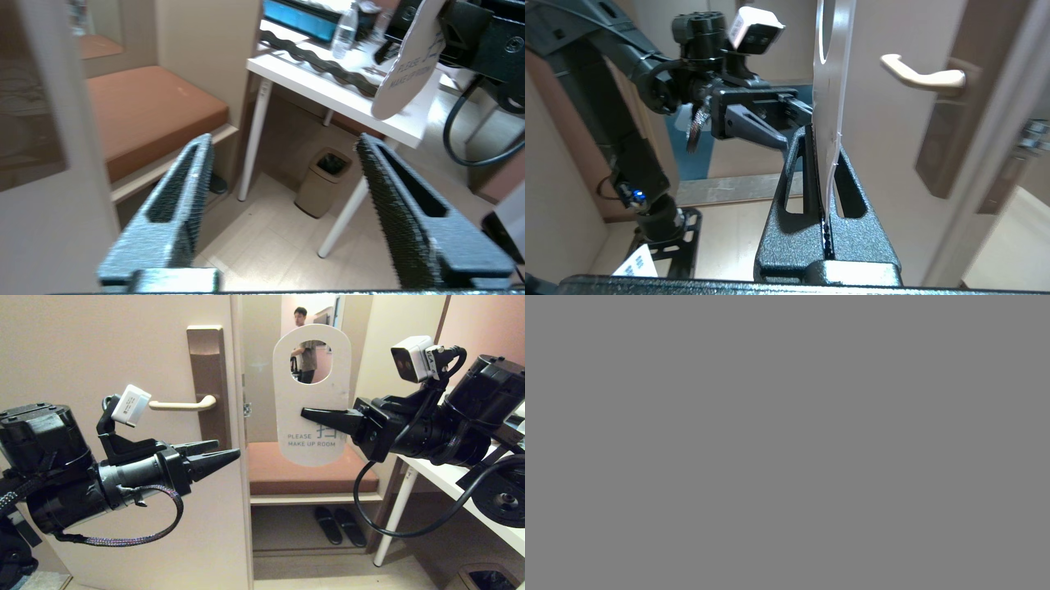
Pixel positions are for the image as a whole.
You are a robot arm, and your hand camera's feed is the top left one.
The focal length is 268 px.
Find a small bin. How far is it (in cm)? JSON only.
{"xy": [323, 180], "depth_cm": 121.8}
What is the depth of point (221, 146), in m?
1.186
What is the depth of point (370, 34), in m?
1.434
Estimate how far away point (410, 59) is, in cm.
17.0
